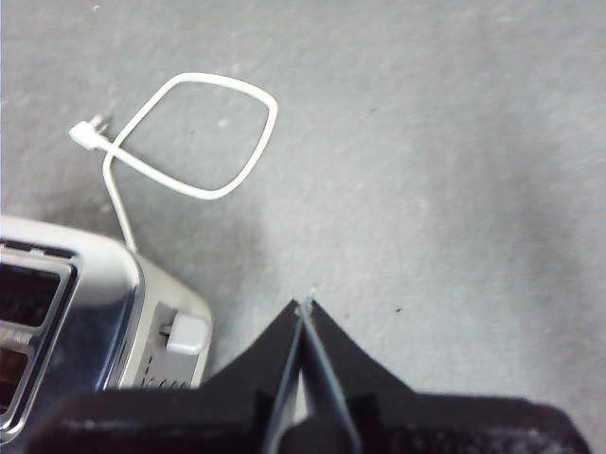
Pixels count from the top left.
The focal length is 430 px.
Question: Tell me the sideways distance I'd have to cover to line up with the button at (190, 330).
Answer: Left by 8.6 cm.

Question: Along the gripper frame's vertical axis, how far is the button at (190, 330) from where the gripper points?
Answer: Down by 10.9 cm.

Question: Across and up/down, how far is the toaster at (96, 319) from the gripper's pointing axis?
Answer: Left by 13.6 cm and down by 8.2 cm.

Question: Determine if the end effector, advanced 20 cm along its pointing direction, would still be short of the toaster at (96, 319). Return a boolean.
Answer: False

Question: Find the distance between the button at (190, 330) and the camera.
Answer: About 30.8 cm.

